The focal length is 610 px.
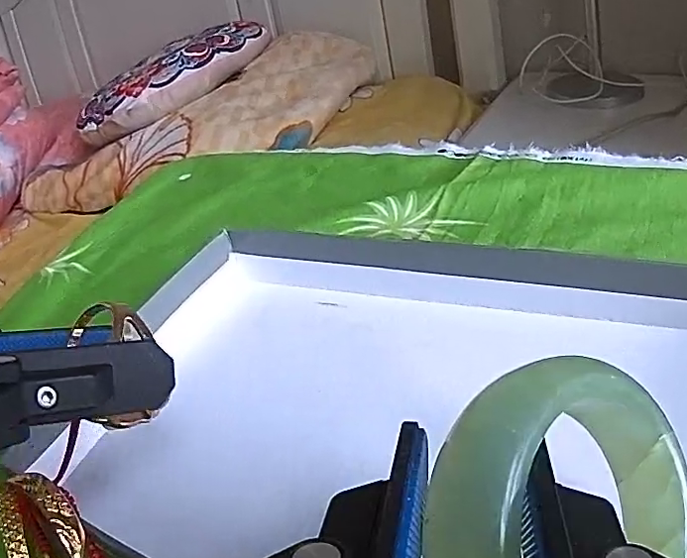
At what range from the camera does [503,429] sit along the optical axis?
0.102 meters

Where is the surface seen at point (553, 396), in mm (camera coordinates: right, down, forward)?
(38, 22, 106)

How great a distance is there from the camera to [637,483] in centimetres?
11.8

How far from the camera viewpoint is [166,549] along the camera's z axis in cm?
19.8

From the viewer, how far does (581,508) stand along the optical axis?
0.288 ft

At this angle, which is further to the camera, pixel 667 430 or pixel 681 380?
pixel 681 380

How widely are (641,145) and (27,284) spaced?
67.0 cm

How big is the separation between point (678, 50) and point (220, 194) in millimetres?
796

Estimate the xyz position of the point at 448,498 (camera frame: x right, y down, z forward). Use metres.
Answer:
(0.017, 0.038, 0.101)

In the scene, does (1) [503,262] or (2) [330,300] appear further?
(2) [330,300]

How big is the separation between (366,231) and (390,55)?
811mm

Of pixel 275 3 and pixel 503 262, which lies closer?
pixel 503 262

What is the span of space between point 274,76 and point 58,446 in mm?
815

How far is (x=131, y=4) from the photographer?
4.161 feet

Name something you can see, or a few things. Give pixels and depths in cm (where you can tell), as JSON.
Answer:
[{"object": "white nightstand", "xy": [661, 126], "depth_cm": 69.9}, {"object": "pale green jade bangle", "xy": [479, 540]}]

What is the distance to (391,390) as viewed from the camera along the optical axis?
236 mm

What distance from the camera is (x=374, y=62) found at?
1.057 m

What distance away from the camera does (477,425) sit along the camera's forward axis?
106 millimetres
